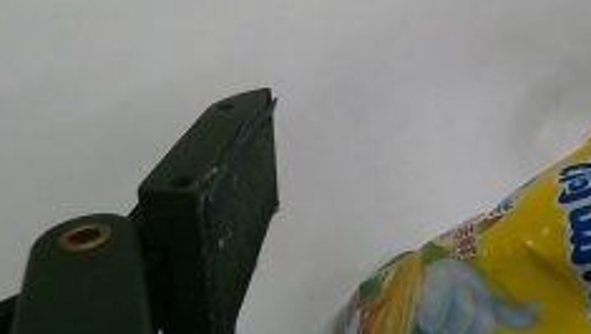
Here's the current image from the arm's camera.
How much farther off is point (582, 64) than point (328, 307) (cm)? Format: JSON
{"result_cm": 14.1}
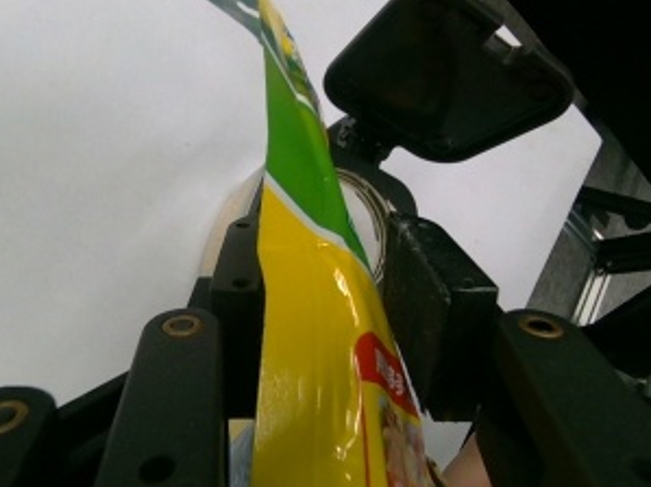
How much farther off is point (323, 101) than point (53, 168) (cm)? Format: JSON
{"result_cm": 8.4}
